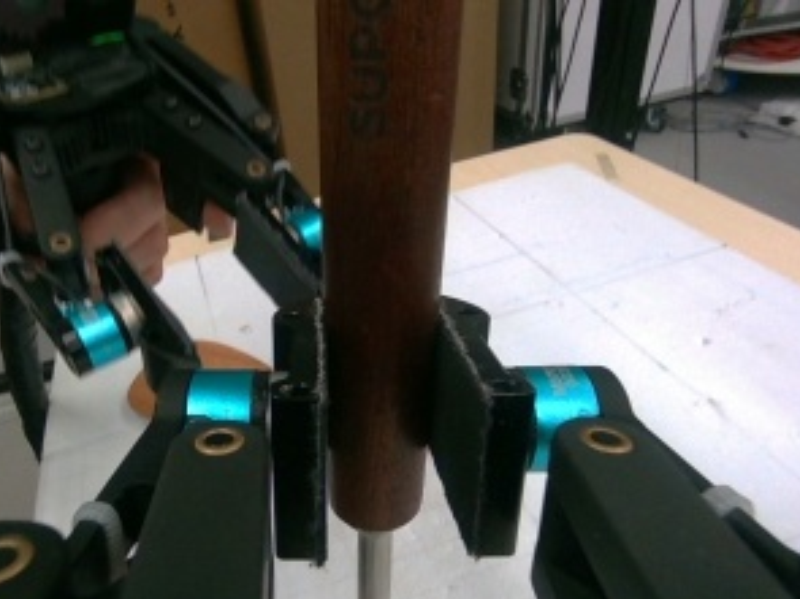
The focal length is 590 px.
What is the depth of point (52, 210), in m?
0.149
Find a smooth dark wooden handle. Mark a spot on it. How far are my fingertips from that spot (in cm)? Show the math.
Where the fingertips would meet: pixel (362, 367), depth: about 11.2 cm
Smooth dark wooden handle: pixel (389, 39), depth: about 6.9 cm
Ahead = object depth - fingertip depth = 6.9 - 11.2 = -4.3 cm
Right of the fingertips: about 0.0 cm
Down from the fingertips: about -4.2 cm
Straight-line distance = sqrt(ahead^2 + right^2 + down^2) = sqrt((-4.3)^2 + 0.0^2 + (-4.2)^2) = 6.0 cm
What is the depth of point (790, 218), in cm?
162.3
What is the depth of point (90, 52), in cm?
17.7
